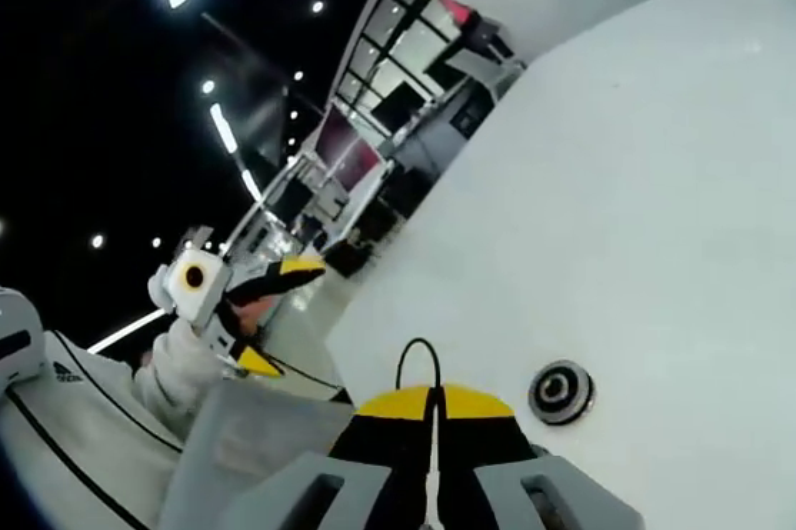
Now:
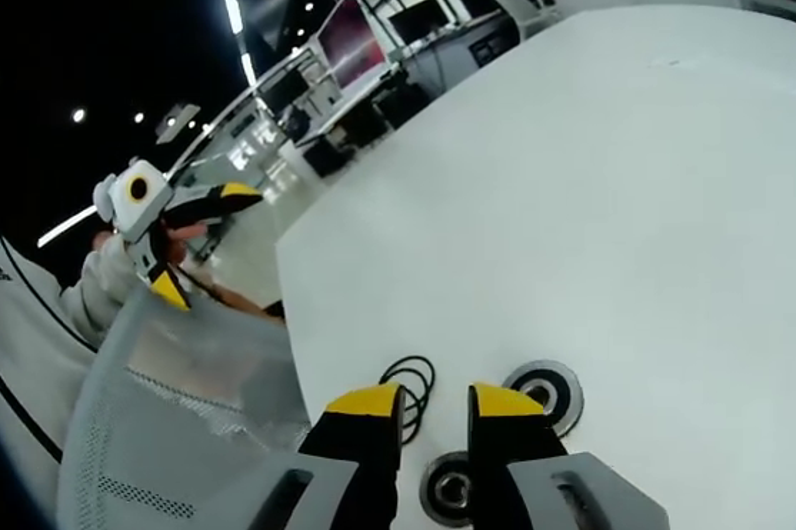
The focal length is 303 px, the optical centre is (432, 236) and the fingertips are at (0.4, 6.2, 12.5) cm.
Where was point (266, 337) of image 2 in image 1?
[340, 416]
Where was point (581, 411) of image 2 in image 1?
[590, 396]
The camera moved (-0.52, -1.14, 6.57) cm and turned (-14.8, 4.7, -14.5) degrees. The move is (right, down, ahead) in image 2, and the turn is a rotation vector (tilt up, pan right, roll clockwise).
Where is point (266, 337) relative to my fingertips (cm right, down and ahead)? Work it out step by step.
Match in image 1: (340, 416)
Lens distortion: too large to triangulate
Estimated depth ≈ 29.6 cm
Right of the camera ≈ -19.1 cm
Down from the camera ≈ 11.7 cm
From the fingertips = (right, down, depth) - fingertips = (-19.1, 11.7, 29.6) - (0.4, 6.2, 12.5) = (-19.5, 5.5, 17.1) cm
If I closed now, would that point be between the fingertips? no
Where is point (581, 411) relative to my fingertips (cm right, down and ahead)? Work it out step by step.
Match in image 1: (590, 396)
Lens distortion: significant, but it mostly cancels in the depth
With the camera's turn undone = (590, 396) rotated by (14.8, -4.7, 14.5) degrees = (516, 329)
Shift in y = 329 - 411 = -82 px
Pixels from centre = 329 - 236 = 93 px
Depth = (focal length · move down - pixels from centre · move ahead) / shift = (303 · (-1.14) - 93 · 6.57) / (-82) = (-345.42 - 611.01) / (-82) = -956.43 / (-82) = 11.7 cm
Right of the camera ≈ 7.3 cm
Down from the camera ≈ 8.6 cm
From the fingertips = (right, down, depth) - fingertips = (7.3, 8.6, 11.7) - (0.4, 6.2, 12.5) = (6.9, 2.4, -0.8) cm
If I closed now, would that point be between the fingertips? no
